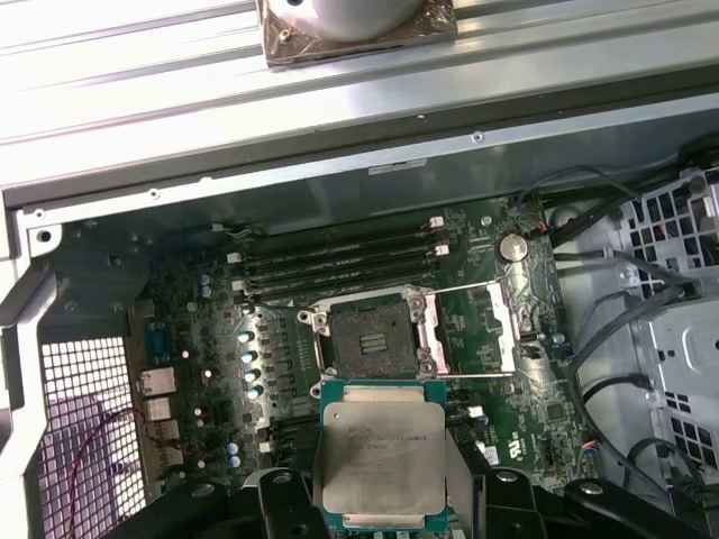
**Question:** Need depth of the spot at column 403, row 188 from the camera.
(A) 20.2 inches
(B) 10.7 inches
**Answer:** B

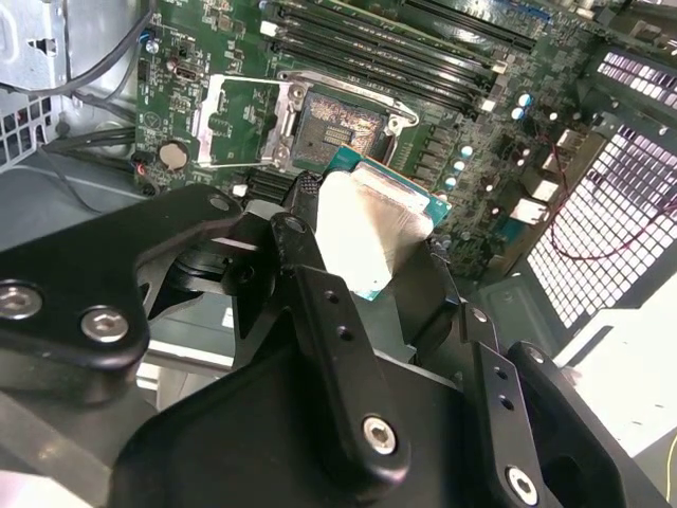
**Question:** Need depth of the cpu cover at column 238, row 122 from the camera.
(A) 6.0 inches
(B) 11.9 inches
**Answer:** B

